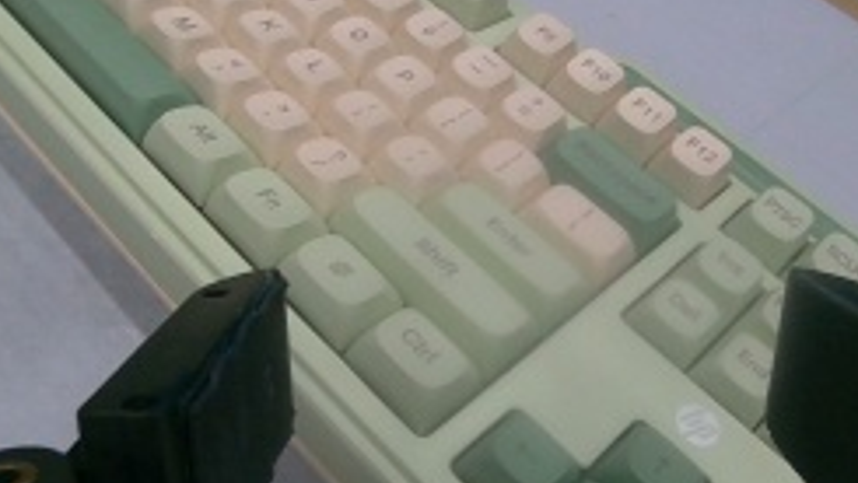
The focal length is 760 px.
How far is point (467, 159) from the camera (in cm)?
19.0
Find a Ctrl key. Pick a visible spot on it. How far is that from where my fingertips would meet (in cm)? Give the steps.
Where the fingertips would meet: pixel (531, 341), depth ≈ 11.2 cm
Ctrl key: pixel (407, 358), depth ≈ 14.6 cm
Forward = object depth − fingertip depth = 14.6 − 11.2 = 3.4 cm
Right of the fingertips ≈ -2.1 cm
Down from the fingertips ≈ 0.5 cm
Distance = √(forward² + right² + down²) = √(3.4² + (-2.1)² + 0.5²) = 4.0 cm
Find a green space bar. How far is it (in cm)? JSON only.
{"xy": [131, 82], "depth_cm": 17.3}
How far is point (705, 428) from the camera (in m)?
0.161
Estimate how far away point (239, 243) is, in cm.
16.1
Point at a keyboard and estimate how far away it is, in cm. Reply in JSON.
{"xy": [288, 89], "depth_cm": 19.0}
